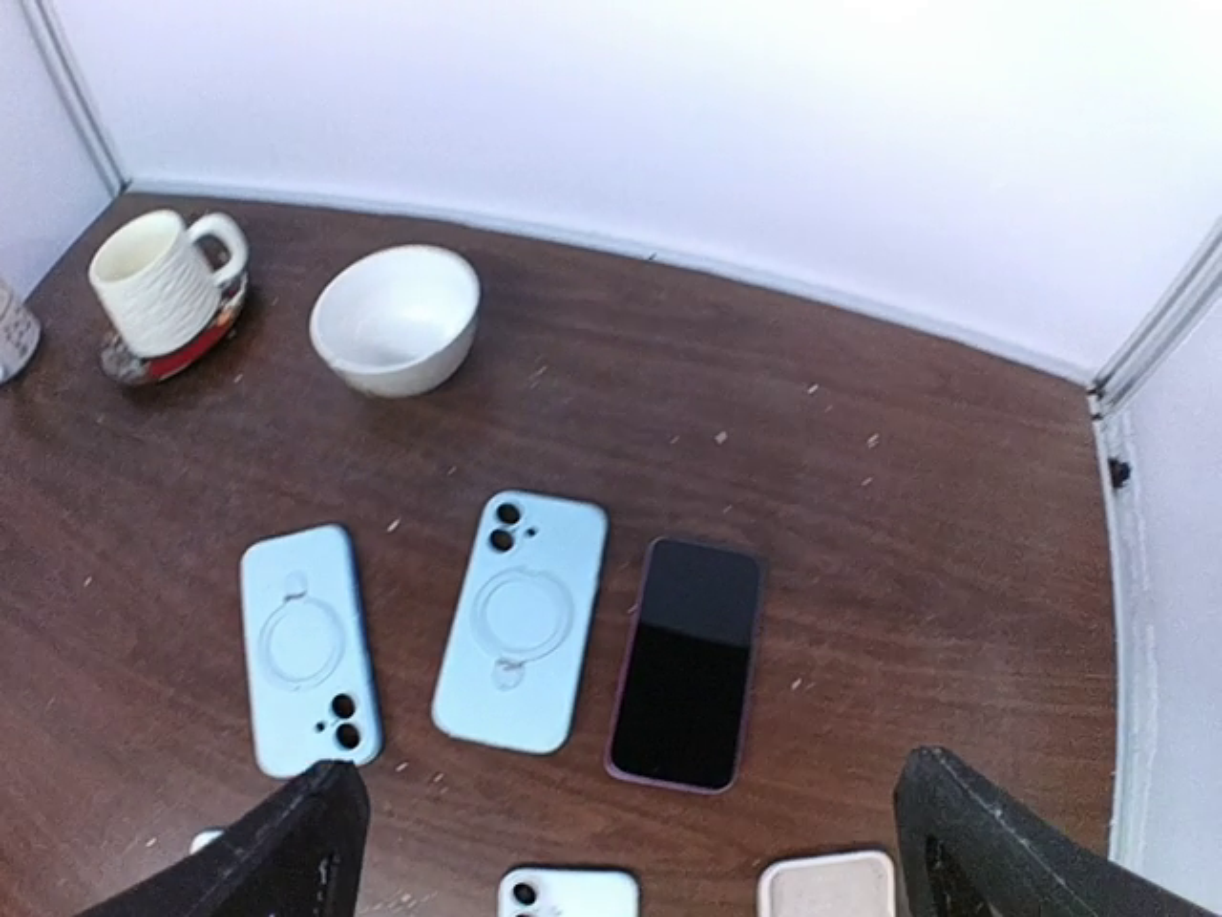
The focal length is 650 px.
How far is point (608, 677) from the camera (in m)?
0.354
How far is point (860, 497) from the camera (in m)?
0.423
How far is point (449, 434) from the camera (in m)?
0.436
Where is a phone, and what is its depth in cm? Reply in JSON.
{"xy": [680, 711], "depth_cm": 33.7}
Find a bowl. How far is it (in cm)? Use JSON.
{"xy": [392, 323], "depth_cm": 44.8}
